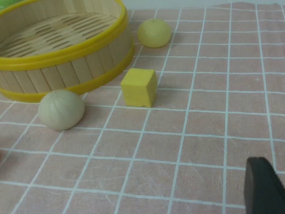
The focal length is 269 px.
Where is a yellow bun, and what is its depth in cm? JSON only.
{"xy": [153, 33], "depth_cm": 42.8}
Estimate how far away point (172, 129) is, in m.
0.314
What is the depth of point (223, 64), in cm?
40.2
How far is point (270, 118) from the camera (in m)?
0.313
